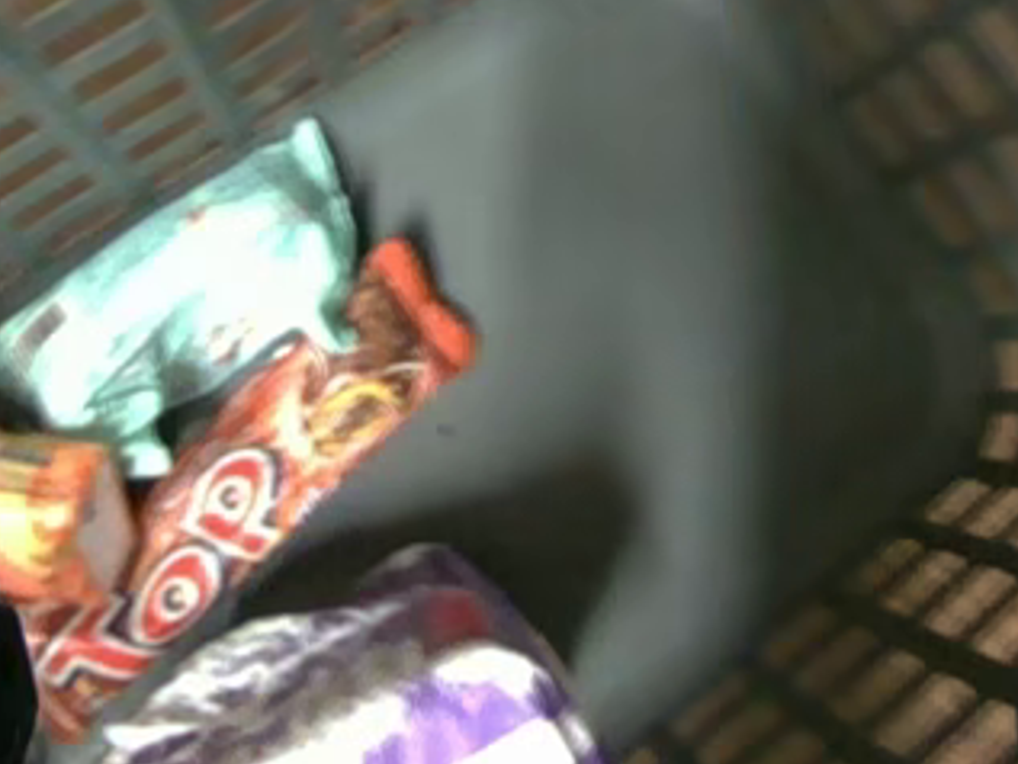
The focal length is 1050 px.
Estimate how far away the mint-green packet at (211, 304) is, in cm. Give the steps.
True size ≈ 11.4 cm
Edges: (43, 421), (355, 206)
Apparent size = √((355 - 43)² + (421 - 206)²) = 379 px
Depth = focal length × true size / apparent size = 1050 × 11.4 / 379 = 31.6 cm
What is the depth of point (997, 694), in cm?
26.5
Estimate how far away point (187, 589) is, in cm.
32.8
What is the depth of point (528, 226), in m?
0.361
